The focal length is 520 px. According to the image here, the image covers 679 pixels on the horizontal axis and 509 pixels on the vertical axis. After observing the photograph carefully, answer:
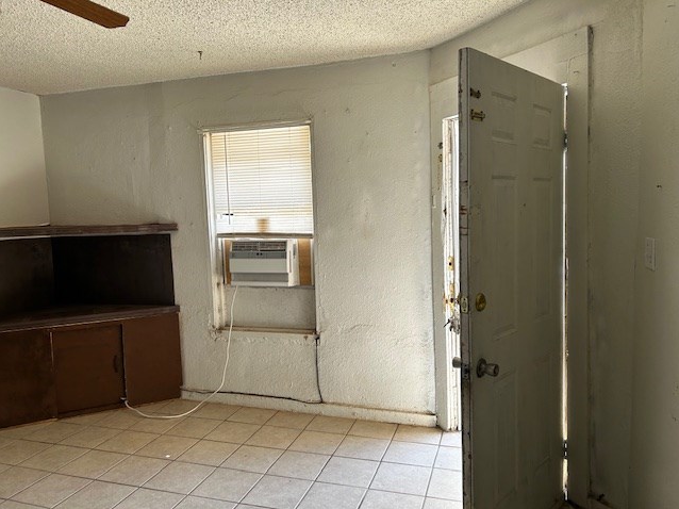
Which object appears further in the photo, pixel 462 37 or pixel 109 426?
pixel 109 426

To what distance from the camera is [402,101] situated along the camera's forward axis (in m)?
3.42

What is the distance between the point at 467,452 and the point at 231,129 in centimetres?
281

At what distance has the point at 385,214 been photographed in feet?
11.6

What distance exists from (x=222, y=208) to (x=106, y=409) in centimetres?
174

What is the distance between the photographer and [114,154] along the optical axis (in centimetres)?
416

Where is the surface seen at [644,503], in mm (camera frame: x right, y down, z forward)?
(1247, 1016, 2145)

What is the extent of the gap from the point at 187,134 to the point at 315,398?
2.17 m

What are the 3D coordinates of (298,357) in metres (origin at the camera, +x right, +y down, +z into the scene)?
(-0.30, 0.75, 3.83)

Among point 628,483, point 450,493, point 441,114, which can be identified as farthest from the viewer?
point 441,114

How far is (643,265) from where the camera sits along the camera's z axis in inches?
82.3

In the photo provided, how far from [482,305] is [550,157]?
0.82 meters

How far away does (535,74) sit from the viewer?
92.9 inches

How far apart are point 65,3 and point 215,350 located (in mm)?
2761

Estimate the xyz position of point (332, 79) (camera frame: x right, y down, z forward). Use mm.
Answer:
(-47, -1192, 3570)

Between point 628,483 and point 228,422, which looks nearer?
point 628,483

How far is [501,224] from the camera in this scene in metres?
1.98

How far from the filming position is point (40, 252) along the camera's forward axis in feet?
13.9

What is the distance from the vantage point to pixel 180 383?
414 centimetres

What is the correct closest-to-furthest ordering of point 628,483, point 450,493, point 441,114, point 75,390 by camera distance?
point 628,483, point 450,493, point 441,114, point 75,390

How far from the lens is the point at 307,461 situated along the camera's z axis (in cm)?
311

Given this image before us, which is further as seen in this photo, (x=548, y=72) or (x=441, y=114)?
(x=441, y=114)

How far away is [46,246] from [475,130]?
382cm
